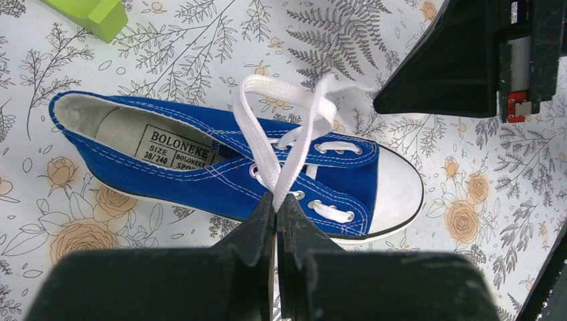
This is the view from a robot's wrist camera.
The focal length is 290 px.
<question>Tell me which of the green block at [93, 13] and the spot at pixel [111, 183] sits nearer to the lens.</question>
<answer>Should be the spot at pixel [111, 183].</answer>
<question>How far into the scene is the spot at pixel [64, 176], counting from the camera?</question>
<answer>It's about 19.6 centimeters away.</answer>
<question>What distance is the spot at pixel [196, 220] from the camera at?</question>
<answer>Maybe 21.6 centimeters.</answer>
